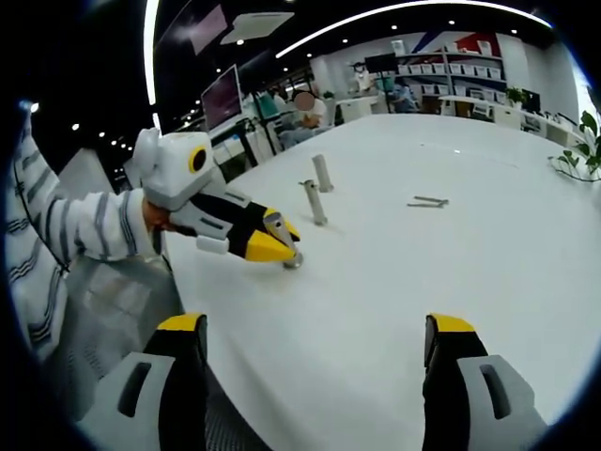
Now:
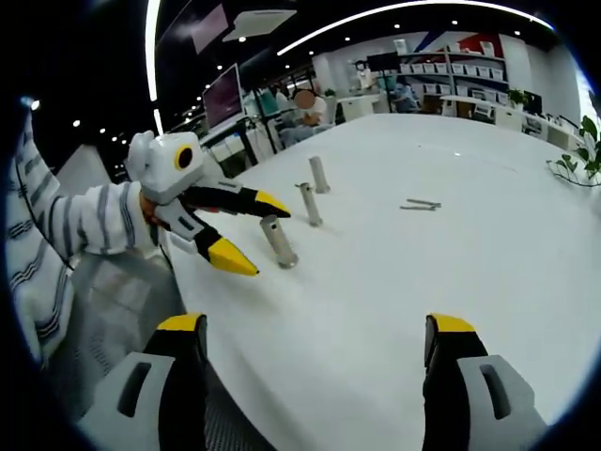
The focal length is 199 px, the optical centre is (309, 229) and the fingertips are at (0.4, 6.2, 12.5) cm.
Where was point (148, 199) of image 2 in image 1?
[155, 206]
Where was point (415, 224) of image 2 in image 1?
[420, 222]
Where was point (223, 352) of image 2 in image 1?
[222, 353]
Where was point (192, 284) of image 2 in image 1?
[192, 285]
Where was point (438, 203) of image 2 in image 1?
[445, 200]
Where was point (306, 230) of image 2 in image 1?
[311, 229]
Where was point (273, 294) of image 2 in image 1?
[277, 295]
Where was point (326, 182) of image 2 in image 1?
[329, 181]
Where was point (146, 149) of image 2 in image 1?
[156, 148]
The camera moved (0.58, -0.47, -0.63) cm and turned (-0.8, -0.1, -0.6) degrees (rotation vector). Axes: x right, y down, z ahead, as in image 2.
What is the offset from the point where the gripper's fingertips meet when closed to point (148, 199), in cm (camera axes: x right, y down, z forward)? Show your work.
In image 1: (155, 206)
Lens distortion: too large to triangulate
Depth: about 17.6 cm
Right of the camera: about -19.0 cm
Down from the camera: about -3.5 cm
Offset = (right, down, depth) - fingertips = (-19.0, -3.5, 17.6) - (0.4, 6.2, 12.5) = (-19.4, -9.7, 5.1) cm
Between the fingers? no
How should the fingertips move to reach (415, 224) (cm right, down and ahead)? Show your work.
In image 1: (420, 222)
Lens distortion: too large to triangulate
Depth: about 22.7 cm
Right of the camera: about 13.3 cm
Down from the camera: about -0.7 cm
Offset = (right, down, depth) - fingertips = (13.3, -0.7, 22.7) - (0.4, 6.2, 12.5) = (12.9, -6.9, 10.2) cm
Between the fingers? no
